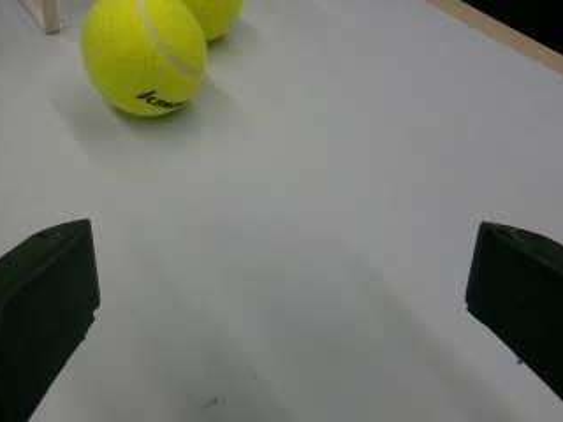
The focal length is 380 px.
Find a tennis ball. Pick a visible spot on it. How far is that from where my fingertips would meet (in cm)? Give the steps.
Where the fingertips would meet: at (279, 232), depth ≈ 11.2 cm
Tennis ball: at (141, 46), depth ≈ 18.2 cm
Forward = object depth - fingertip depth = 18.2 - 11.2 = 7.0 cm
Right of the fingertips ≈ -6.0 cm
Down from the fingertips ≈ -8.5 cm
Total distance = √(forward² + right² + down²) = √(7.0² + (-6.0)² + (-8.5)²) = 12.5 cm
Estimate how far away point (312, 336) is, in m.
0.163
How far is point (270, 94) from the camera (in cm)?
25.9
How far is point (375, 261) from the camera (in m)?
0.190
